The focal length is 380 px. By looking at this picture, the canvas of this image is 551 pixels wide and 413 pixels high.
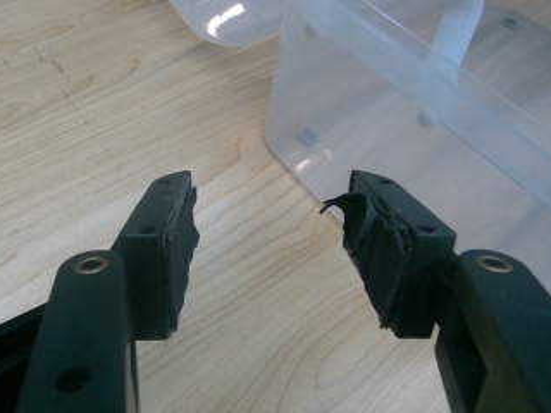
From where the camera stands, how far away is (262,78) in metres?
0.259

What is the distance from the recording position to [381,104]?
0.151 meters

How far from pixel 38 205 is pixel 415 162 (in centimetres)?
17.9

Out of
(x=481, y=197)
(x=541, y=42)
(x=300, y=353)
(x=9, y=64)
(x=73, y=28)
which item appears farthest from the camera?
(x=541, y=42)

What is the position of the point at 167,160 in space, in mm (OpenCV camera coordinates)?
(-62, -26, 210)

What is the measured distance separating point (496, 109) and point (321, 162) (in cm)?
9.1

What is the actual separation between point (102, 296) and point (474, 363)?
6.8cm

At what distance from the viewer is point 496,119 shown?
0.114 meters

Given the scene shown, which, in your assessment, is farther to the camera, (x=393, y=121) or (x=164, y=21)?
(x=164, y=21)

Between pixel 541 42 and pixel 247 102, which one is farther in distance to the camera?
pixel 541 42

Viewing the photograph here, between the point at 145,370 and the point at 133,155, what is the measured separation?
11.6 centimetres

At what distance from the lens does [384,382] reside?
0.167 meters

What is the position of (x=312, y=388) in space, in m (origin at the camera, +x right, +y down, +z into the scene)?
(0.016, 0.078, 0.161)

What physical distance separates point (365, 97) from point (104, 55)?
188mm

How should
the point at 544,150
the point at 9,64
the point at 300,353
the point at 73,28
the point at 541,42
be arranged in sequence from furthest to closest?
the point at 541,42
the point at 73,28
the point at 9,64
the point at 300,353
the point at 544,150

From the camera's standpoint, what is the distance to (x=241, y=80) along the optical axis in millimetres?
255

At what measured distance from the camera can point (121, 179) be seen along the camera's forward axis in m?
0.197

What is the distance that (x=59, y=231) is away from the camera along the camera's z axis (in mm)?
176

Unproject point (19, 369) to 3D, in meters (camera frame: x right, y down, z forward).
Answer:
(-0.044, 0.028, 0.060)

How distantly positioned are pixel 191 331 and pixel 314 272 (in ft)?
0.215

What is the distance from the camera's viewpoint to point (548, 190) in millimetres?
114

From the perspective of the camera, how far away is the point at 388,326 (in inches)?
3.52

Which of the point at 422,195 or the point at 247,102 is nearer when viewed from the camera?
the point at 422,195
